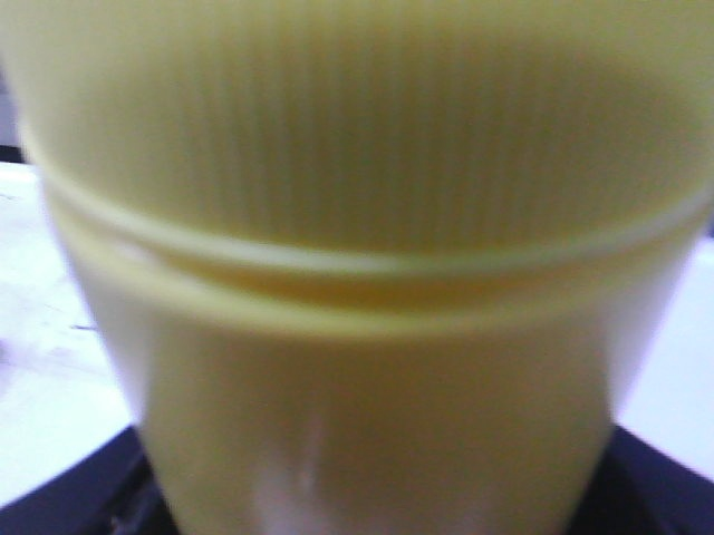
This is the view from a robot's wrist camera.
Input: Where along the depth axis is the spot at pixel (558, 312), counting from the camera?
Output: About 138 millimetres
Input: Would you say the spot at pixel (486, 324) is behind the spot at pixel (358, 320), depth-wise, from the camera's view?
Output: Yes
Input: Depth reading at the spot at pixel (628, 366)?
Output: About 169 millimetres
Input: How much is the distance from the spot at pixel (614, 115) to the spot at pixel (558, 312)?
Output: About 52 millimetres
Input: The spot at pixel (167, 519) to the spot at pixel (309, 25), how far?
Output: About 121 millimetres
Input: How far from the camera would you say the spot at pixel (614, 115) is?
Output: About 139 millimetres
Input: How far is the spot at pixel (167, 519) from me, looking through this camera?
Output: About 62 millimetres
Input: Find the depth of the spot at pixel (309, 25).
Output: About 143 millimetres
